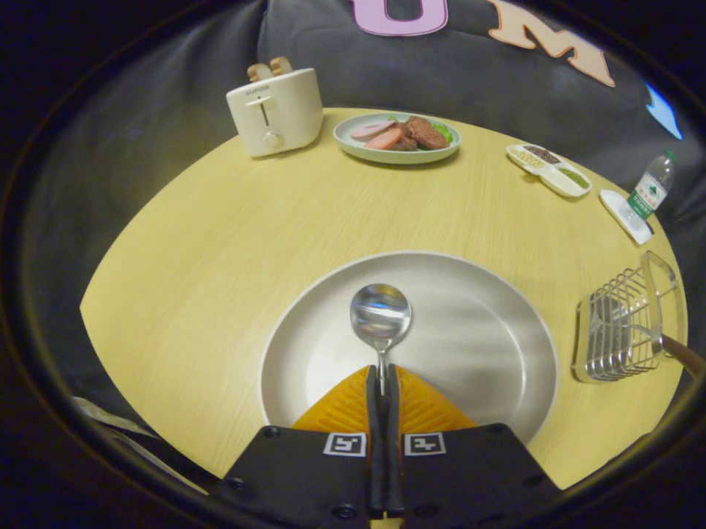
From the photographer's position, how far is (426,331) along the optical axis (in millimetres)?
165

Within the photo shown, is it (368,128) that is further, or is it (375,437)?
(368,128)

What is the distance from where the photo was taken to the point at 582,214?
0.750 feet

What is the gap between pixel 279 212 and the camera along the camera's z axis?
0.27 meters

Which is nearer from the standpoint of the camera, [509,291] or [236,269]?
[509,291]

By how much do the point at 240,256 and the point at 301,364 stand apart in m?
0.15

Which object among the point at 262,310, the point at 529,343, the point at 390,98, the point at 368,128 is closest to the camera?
the point at 529,343

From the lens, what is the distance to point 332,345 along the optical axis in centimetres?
16.6

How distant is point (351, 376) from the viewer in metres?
0.12

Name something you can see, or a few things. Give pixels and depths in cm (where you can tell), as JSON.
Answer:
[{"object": "divided condiment dish", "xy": [548, 169], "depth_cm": 27.6}, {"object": "water bottle", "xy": [651, 187]}, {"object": "brown handle", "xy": [684, 355]}, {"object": "spoon", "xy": [380, 315], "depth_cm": 16.6}, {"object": "cream toaster", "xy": [275, 110], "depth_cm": 27.9}, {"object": "plate", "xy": [484, 346], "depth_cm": 15.1}]

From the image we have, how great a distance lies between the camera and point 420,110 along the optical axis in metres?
0.51

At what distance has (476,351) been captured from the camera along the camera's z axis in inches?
5.90

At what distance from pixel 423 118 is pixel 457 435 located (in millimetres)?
489

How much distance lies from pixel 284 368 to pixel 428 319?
11.3cm

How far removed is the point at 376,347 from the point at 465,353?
67mm

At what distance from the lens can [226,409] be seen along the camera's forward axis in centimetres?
14.9

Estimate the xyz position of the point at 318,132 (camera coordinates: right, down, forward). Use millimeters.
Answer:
(-72, -275, 375)

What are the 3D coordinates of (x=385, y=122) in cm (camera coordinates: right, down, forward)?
(4.9, -29.9, 36.5)
